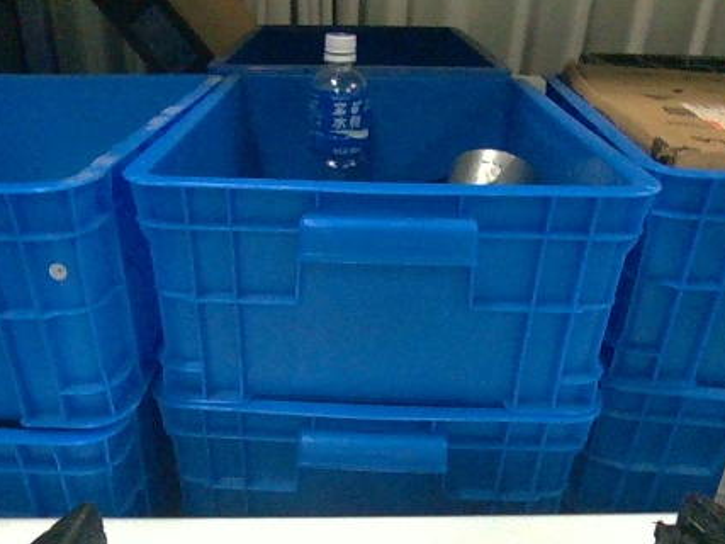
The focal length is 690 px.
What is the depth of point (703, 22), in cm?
172.5
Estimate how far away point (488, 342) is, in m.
0.44
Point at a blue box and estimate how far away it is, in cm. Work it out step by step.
Pixel: (404, 288)
Endpoints: (143, 229), (632, 243)
Apparent span = sqrt((632 - 143)^2 + (243 - 229)^2) = 489 px
True span: about 29.0 cm
Depth = focal length * true span / apparent span = 690 * 29.0 / 489 = 40.9 cm
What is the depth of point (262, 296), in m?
0.43
